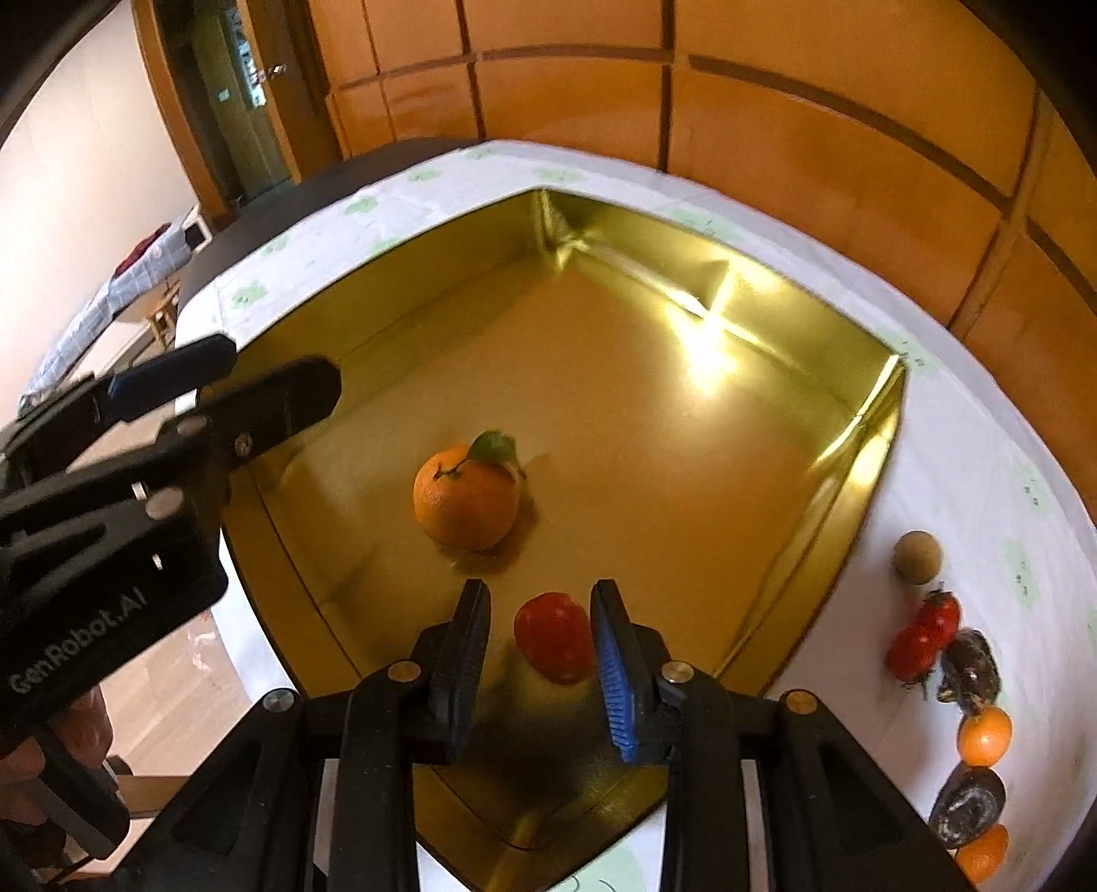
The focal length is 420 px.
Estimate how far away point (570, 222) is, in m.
0.27
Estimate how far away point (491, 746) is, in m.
0.13
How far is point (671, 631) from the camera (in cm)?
15.2
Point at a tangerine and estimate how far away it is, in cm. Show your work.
Location: (466, 499)
Opposite edges: (417, 475), (512, 525)
Span in the image = sqrt((512 - 417)^2 + (525 - 475)^2) = 107 px
Actual span: about 4.0 cm
Depth = focal length * actual span / span in the image = 420 * 4.0 / 107 = 15.7 cm
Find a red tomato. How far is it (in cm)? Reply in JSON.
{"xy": [546, 652], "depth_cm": 13.5}
